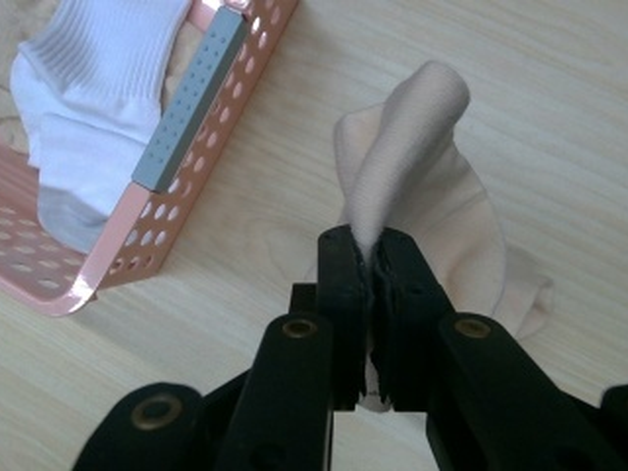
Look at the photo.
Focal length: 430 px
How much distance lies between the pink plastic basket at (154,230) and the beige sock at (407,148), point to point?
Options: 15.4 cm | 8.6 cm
15.4 cm
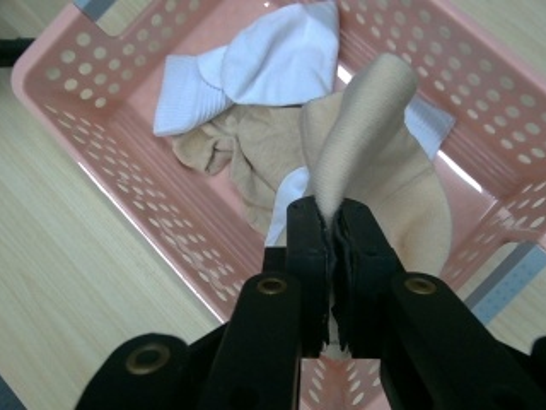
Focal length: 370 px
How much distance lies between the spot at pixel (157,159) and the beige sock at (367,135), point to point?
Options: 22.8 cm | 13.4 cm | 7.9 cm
22.8 cm
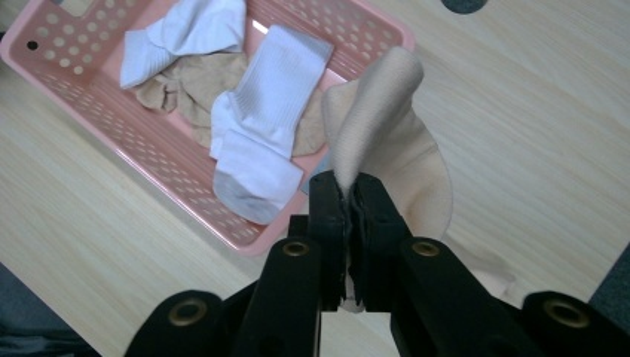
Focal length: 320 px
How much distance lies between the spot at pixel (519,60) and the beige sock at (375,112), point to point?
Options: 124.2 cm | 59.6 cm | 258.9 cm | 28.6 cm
28.6 cm
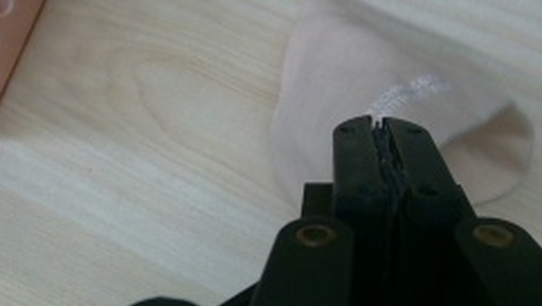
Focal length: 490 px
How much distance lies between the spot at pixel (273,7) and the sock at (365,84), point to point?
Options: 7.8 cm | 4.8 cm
4.8 cm
